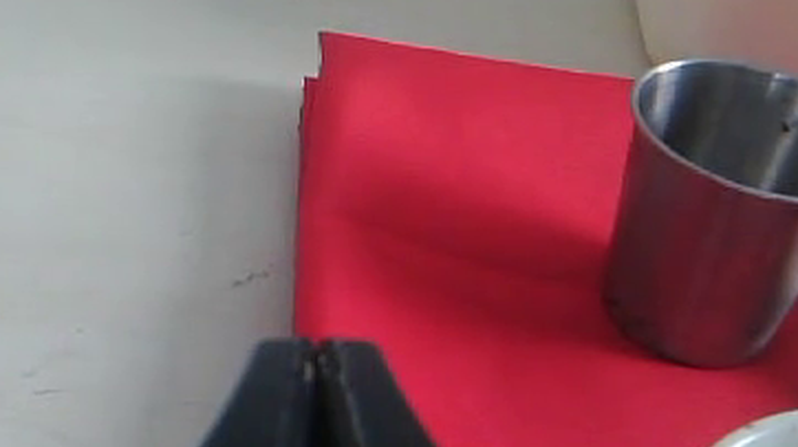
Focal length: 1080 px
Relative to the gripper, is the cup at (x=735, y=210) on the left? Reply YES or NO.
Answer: NO
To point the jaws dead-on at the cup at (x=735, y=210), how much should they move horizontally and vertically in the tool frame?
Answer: right 12 centimetres / down 6 centimetres
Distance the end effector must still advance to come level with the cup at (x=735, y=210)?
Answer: 19 centimetres
